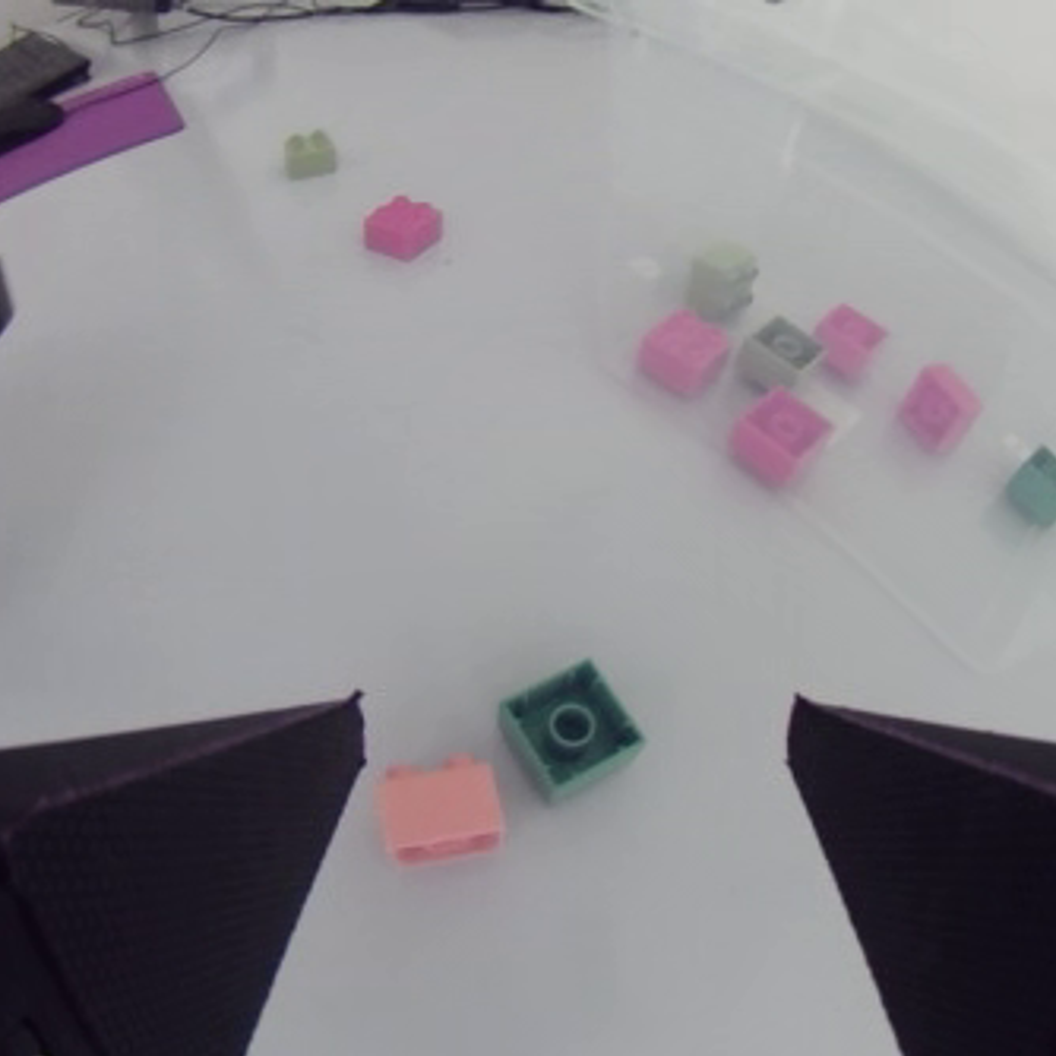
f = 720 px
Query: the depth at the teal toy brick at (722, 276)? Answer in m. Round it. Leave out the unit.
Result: 0.34
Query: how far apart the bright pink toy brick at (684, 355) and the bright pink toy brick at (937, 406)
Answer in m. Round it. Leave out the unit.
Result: 0.13
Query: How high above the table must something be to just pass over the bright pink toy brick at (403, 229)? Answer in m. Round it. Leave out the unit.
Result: 0.02
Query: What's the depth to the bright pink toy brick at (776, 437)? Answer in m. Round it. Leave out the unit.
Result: 0.29
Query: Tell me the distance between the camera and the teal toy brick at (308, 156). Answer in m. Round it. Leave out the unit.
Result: 0.40
